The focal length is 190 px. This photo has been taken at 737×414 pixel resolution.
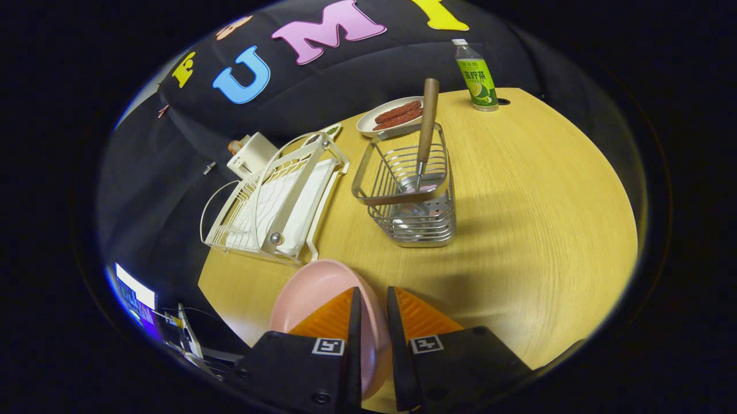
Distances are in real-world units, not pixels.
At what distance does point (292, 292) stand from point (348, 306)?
137 mm

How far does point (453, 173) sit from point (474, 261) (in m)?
0.14

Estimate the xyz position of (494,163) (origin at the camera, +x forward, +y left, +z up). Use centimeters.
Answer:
(20.6, -16.3, 7.8)

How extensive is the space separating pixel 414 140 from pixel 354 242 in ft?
0.77

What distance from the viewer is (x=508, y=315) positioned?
107 mm

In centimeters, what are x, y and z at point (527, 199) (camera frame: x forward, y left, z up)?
(15.7, -17.1, 1.9)

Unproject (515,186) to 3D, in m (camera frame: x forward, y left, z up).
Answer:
(0.173, -0.168, 0.039)

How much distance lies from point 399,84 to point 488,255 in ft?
2.11

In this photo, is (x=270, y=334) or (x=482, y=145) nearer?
(x=270, y=334)

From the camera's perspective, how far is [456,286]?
15.1cm

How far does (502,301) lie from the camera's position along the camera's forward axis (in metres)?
0.12

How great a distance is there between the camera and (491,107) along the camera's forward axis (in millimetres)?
261

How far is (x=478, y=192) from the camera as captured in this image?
0.643 feet

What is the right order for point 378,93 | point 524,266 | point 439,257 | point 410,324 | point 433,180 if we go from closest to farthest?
1. point 410,324
2. point 524,266
3. point 439,257
4. point 433,180
5. point 378,93

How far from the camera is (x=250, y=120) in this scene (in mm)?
628

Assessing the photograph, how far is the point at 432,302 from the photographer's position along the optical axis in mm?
152

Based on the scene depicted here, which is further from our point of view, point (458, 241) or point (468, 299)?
point (458, 241)

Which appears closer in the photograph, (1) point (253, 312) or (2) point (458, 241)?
(2) point (458, 241)

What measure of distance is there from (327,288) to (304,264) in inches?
2.98

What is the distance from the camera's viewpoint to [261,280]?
0.29 meters

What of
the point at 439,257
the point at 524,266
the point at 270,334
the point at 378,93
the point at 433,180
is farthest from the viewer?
the point at 378,93

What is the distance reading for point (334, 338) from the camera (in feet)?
0.24

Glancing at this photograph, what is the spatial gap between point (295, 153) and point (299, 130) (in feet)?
1.53
